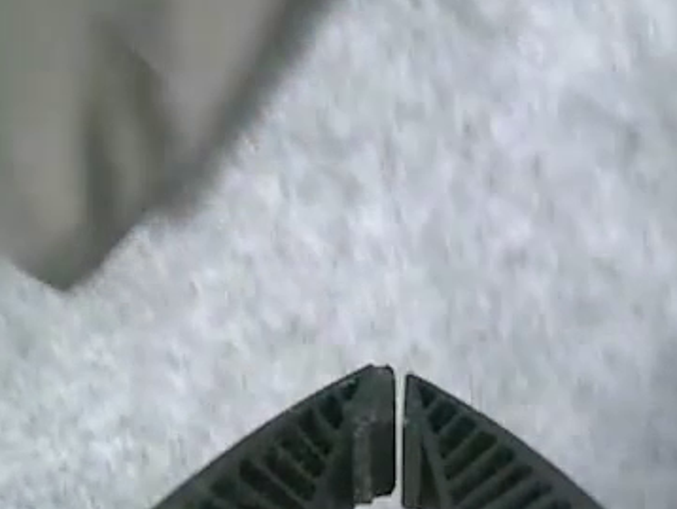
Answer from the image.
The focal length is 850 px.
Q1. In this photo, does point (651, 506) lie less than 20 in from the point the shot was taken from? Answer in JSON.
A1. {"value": true}

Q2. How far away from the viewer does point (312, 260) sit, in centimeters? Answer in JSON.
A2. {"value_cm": 23.4}

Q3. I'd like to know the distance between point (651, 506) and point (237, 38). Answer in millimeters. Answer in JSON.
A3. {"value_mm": 181}

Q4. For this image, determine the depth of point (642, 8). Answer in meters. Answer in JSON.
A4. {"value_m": 0.201}

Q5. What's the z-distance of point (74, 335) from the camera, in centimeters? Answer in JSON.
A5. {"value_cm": 25.0}

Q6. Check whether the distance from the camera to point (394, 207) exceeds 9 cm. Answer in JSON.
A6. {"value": true}

